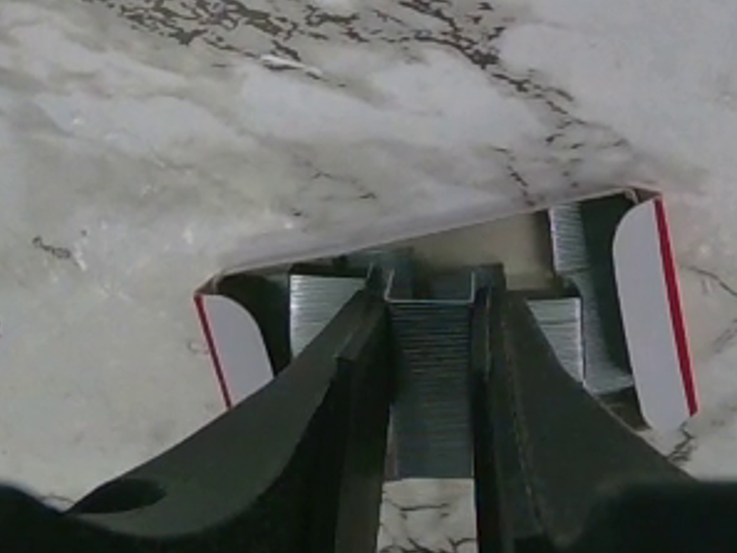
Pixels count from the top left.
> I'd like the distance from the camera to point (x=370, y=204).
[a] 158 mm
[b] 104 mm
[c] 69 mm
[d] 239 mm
[a]
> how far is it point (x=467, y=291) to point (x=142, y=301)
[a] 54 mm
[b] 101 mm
[a]
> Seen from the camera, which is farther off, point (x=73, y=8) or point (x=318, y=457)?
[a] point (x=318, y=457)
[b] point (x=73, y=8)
[b]
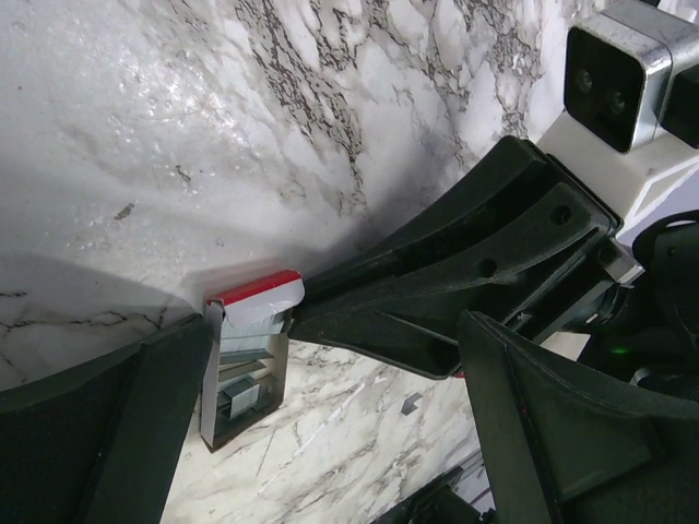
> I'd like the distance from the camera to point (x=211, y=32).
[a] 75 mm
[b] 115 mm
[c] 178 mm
[b]
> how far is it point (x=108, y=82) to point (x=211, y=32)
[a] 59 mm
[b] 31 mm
[b]
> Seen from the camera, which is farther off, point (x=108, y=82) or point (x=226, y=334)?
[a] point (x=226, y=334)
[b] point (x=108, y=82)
[a]
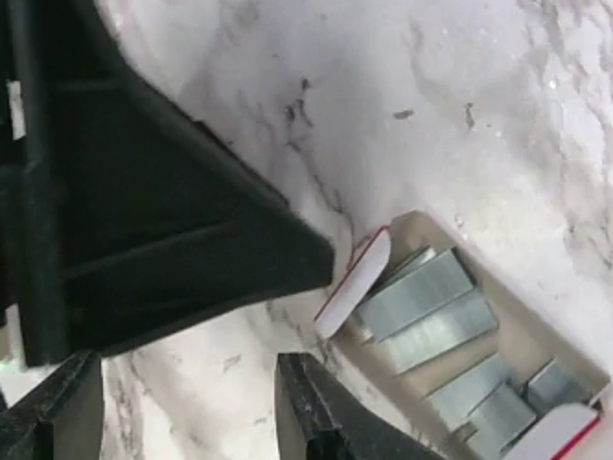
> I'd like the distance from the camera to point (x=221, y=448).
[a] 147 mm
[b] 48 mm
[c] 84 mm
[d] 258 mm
[d]
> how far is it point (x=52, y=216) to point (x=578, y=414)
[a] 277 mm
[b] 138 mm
[b]
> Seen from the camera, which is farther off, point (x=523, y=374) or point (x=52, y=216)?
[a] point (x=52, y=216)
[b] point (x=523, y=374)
[b]
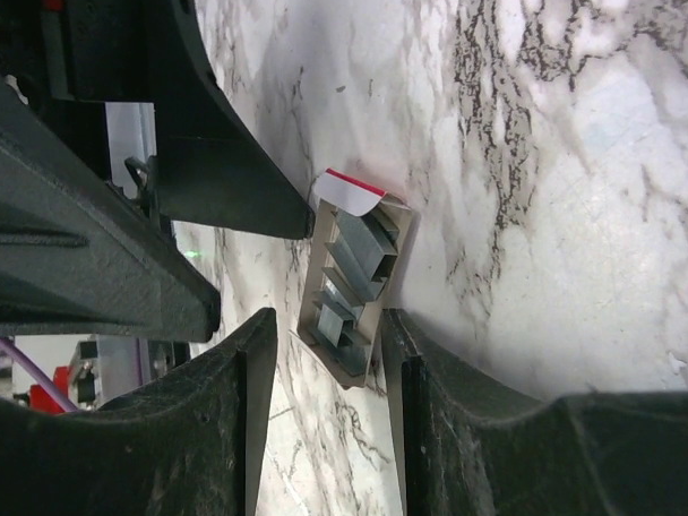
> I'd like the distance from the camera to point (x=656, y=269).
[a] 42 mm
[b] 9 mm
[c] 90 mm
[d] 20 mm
[c]
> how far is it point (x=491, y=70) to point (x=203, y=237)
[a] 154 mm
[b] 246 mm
[b]
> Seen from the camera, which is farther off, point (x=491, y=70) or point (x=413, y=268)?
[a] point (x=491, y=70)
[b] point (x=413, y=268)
[b]
